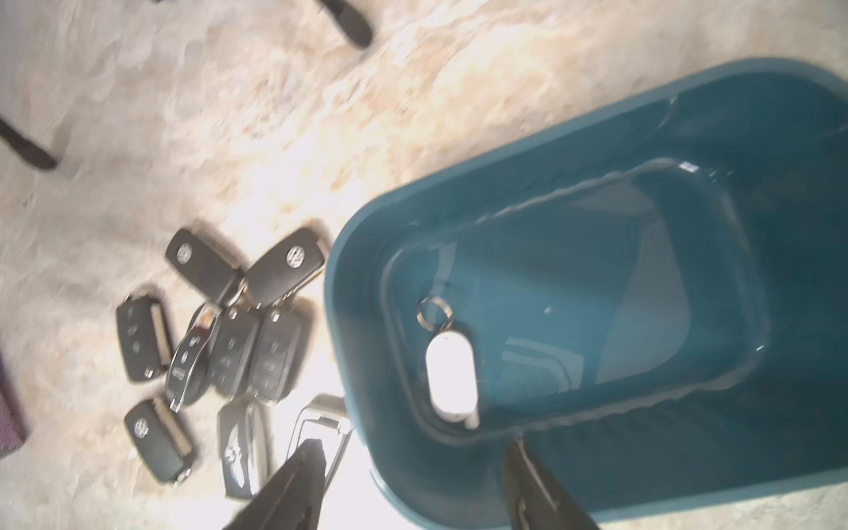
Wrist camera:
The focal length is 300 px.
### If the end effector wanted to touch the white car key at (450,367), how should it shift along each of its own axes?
Move the gripper 23mm right, 49mm down and 87mm forward.

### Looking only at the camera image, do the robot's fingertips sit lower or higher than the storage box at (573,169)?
In the camera image, the robot's fingertips appear lower than the storage box at (573,169).

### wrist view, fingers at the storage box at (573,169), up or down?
Camera frame says up.

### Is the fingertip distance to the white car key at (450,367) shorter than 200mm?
Yep.

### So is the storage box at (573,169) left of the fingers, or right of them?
It's right for the storage box at (573,169).

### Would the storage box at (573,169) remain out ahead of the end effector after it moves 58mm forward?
Yep.

